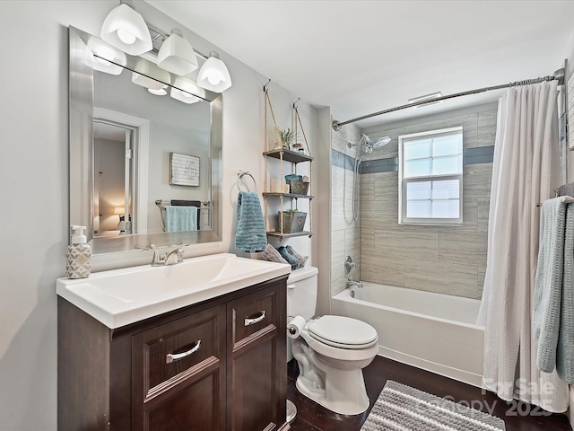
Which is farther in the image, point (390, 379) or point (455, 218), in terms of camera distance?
point (455, 218)

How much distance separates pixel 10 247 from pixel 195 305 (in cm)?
69

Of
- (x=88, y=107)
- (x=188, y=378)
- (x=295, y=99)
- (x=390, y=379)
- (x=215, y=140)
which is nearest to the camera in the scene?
(x=188, y=378)

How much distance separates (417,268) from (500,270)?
107 cm

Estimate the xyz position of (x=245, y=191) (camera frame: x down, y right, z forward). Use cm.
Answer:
(-16, -29, 183)

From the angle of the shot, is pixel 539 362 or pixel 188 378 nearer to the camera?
pixel 188 378

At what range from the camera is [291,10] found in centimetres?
137

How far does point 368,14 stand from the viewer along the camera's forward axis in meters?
1.41

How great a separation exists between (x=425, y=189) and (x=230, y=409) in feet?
8.79

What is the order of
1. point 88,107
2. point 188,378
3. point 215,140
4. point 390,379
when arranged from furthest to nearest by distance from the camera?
point 390,379, point 215,140, point 88,107, point 188,378

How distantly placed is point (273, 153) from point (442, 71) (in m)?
1.37

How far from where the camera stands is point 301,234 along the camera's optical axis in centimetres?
210

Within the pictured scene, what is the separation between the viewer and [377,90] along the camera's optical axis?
2.28 metres

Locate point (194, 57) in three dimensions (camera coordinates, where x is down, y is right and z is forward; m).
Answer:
(-0.80, -0.47, 1.35)

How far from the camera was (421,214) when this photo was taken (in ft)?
9.41

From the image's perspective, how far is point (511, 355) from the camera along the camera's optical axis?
5.72 feet

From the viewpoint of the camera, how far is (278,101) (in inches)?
84.8

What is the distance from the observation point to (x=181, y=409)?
0.90 meters

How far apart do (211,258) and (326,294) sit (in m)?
1.43

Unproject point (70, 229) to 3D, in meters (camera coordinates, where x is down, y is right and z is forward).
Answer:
(0.06, -0.87, 1.08)

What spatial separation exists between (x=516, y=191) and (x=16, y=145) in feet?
8.68

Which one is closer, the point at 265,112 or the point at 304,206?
the point at 265,112

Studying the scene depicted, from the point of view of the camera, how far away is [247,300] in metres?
1.14
